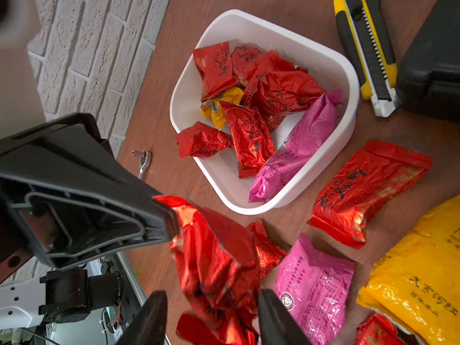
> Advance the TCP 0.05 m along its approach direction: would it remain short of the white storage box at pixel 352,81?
Yes.
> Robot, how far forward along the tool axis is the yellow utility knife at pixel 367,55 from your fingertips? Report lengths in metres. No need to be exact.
Approx. 0.17 m.
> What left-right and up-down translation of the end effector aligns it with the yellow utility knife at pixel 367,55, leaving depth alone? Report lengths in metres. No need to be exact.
Right: 0.15 m / up: 0.10 m.
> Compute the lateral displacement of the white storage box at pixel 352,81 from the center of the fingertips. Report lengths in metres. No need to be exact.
Right: 0.11 m.
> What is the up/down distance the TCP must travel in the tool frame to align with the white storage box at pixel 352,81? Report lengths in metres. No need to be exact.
Up: 0.08 m.
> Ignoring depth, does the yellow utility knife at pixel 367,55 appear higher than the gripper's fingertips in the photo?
Yes.
